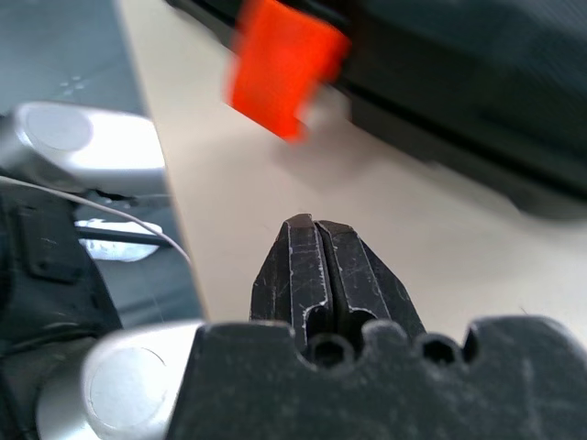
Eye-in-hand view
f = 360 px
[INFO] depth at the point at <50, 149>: 12.0in
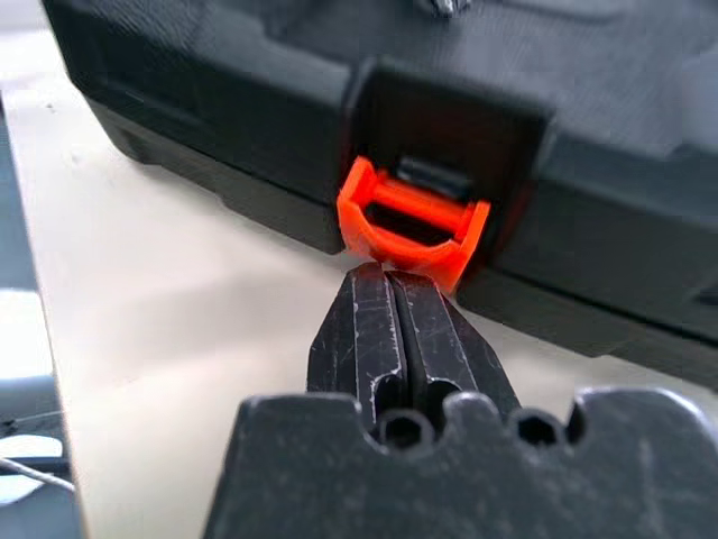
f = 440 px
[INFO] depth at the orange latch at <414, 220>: 3.5in
